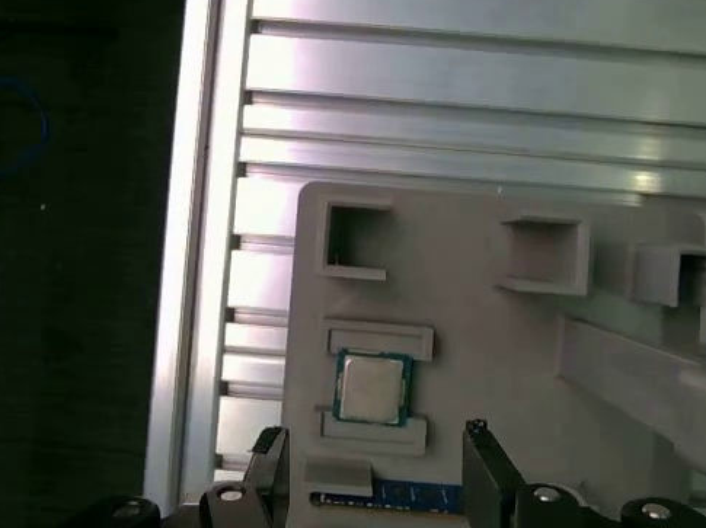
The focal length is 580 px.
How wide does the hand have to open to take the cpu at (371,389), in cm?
It measures about 3.8 cm.
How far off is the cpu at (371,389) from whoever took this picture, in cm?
I'd say 29.1 cm.
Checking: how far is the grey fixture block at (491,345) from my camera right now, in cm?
The depth is 30.5 cm.
